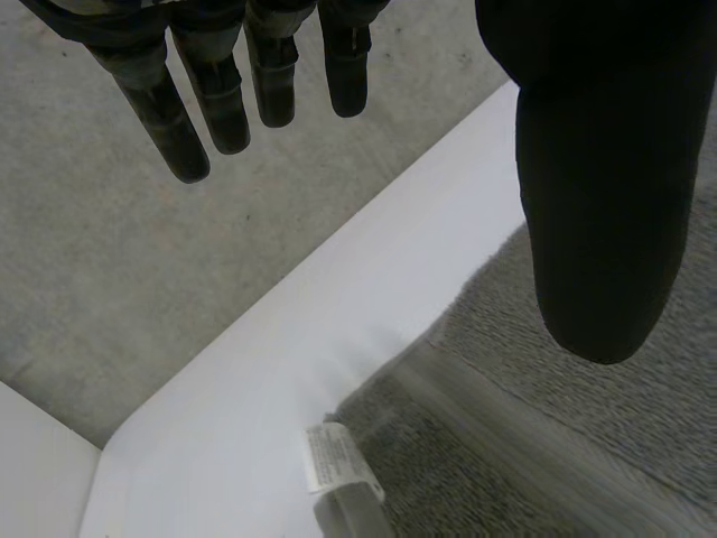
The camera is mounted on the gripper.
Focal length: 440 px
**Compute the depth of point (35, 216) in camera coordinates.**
52.0 cm

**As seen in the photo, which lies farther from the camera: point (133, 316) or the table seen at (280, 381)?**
point (133, 316)

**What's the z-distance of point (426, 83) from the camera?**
67.7 cm

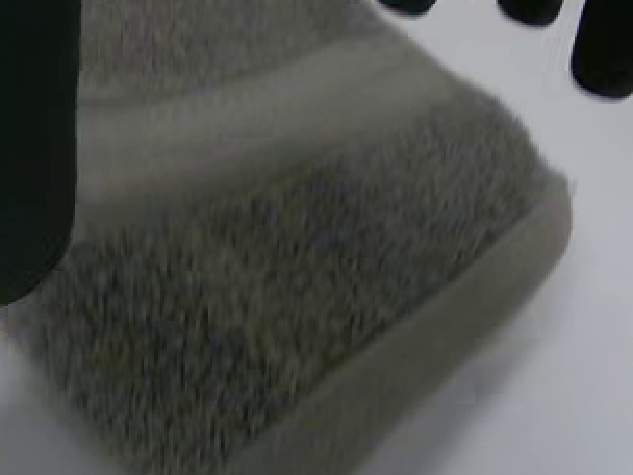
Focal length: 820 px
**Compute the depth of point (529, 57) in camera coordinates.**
38.2 cm

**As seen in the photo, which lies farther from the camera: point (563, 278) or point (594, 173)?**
point (594, 173)

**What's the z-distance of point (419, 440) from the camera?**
19.7 cm

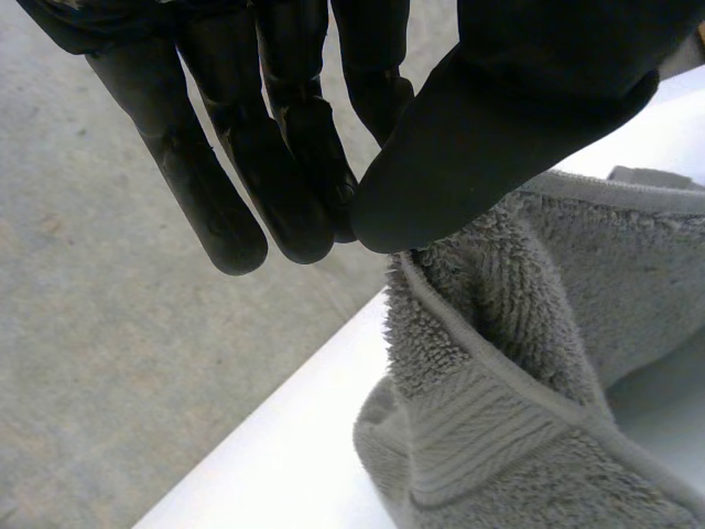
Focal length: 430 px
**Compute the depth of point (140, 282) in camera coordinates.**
64.9 cm

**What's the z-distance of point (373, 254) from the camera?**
79.4 cm

